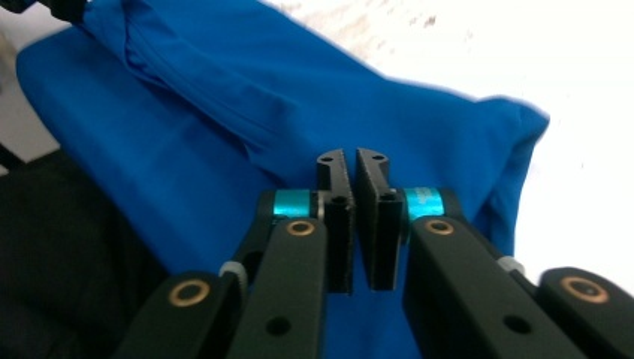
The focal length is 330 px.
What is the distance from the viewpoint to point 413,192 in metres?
0.09

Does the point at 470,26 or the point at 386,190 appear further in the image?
the point at 470,26

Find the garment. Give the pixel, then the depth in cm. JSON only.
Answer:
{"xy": [226, 135], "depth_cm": 17.4}

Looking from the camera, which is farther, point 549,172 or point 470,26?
point 470,26

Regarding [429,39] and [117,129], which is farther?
[429,39]

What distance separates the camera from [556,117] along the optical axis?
0.20 metres

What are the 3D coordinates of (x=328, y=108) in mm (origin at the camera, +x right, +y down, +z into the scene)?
(6, -39, 178)

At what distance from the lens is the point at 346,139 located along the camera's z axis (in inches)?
6.57

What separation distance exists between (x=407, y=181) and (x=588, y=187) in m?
0.10

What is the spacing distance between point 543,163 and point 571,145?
0.03 meters

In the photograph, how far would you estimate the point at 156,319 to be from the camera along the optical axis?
0.167ft

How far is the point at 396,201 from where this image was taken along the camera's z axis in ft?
0.27

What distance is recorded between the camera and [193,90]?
0.17 metres

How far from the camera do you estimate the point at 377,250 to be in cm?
8.8

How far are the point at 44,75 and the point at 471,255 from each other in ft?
0.90

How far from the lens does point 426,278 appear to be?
6.6 centimetres

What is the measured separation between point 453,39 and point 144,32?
0.703 feet

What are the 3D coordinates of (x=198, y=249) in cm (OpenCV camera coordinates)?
(-4.8, 2.9, 13.2)
